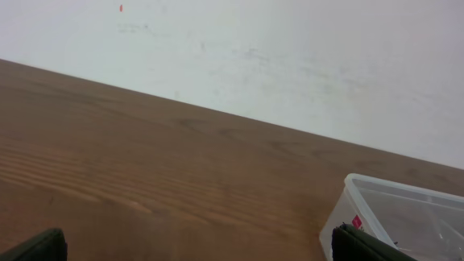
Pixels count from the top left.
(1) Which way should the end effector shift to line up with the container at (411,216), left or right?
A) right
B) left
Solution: A
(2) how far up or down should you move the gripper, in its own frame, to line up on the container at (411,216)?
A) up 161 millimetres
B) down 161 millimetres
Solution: B
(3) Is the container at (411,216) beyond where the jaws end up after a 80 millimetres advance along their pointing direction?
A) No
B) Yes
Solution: B
